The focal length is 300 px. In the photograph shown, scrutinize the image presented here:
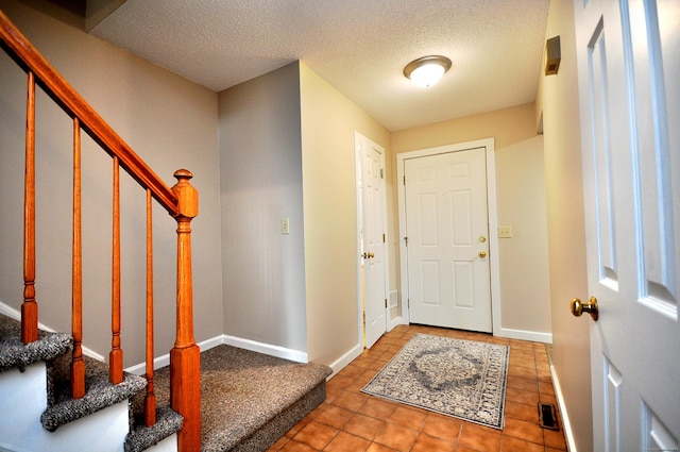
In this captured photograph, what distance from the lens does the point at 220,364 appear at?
2.16 metres

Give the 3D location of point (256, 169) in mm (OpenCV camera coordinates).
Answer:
(-673, -455, 2406)

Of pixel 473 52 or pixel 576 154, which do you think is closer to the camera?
pixel 576 154

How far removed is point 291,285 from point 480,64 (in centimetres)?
220

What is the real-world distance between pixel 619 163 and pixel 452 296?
116 inches

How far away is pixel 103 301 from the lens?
6.30 ft

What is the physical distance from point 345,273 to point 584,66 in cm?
206

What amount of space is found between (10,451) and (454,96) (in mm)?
3425

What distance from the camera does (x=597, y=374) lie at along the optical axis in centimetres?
81

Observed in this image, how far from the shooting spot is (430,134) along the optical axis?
3.46 meters

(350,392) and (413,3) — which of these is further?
(350,392)

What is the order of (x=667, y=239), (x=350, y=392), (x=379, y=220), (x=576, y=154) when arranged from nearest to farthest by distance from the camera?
(x=667, y=239), (x=576, y=154), (x=350, y=392), (x=379, y=220)

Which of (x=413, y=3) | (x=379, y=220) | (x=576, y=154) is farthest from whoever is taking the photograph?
(x=379, y=220)

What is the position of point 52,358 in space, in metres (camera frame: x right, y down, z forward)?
(-0.96, 0.44, 1.00)

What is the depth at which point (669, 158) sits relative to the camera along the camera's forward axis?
44 centimetres

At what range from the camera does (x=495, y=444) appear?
5.14ft

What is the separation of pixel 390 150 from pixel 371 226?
3.80 ft

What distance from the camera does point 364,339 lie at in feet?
9.70

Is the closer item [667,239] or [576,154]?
[667,239]

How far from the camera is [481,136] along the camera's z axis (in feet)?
10.4

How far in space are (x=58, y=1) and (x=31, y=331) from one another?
195cm

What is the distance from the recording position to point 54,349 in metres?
0.99

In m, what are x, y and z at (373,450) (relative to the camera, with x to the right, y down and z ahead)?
(0.17, 1.16, 1.54)
